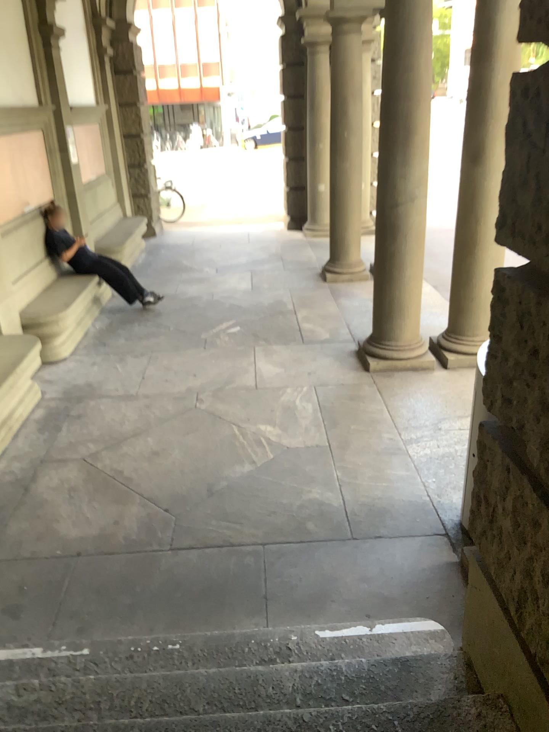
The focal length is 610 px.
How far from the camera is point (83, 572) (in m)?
3.15

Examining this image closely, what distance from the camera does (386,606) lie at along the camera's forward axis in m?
2.82

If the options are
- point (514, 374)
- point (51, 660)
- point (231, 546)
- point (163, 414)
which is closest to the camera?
point (514, 374)

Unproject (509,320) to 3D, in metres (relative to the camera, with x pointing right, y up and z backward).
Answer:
(0.67, 0.11, -1.73)

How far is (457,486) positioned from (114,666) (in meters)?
2.22

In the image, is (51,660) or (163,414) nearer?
(51,660)

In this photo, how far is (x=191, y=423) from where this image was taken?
455 cm

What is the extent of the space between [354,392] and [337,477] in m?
1.19

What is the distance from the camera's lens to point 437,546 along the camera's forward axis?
10.5 ft

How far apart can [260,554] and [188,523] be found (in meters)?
0.50

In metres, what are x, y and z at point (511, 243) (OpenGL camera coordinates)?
(0.64, 0.31, -1.64)

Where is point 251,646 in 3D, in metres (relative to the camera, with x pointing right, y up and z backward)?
(-0.09, -1.15, -2.45)

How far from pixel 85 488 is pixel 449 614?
89.2 inches

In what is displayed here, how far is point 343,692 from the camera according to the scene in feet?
6.84

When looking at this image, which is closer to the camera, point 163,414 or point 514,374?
point 514,374

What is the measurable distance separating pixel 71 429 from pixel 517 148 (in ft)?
12.5

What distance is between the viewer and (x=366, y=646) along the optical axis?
2406 millimetres

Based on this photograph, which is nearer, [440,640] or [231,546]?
[440,640]

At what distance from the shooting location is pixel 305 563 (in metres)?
3.13

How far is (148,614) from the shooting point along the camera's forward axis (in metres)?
2.84

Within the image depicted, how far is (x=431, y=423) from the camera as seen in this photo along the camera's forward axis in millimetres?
4418

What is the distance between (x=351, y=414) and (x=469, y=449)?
4.53 feet

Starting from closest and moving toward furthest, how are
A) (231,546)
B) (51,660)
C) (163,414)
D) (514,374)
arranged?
(514,374), (51,660), (231,546), (163,414)
